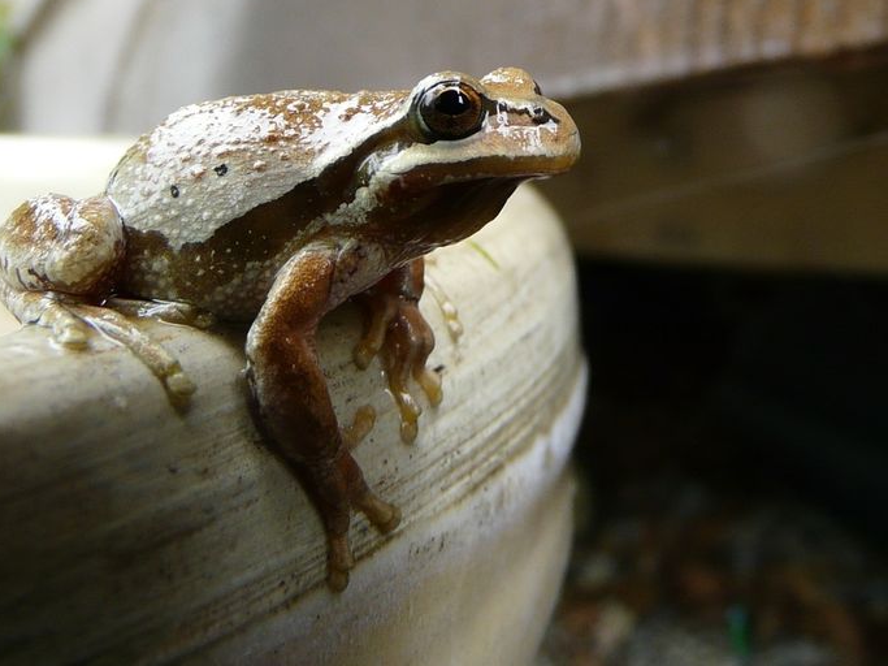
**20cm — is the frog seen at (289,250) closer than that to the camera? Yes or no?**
yes

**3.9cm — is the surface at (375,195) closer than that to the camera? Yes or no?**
no

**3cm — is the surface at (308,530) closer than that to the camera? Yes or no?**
no

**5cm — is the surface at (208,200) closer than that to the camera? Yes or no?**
no

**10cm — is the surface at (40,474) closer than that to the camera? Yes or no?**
yes

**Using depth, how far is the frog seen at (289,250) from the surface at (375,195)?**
0.3in

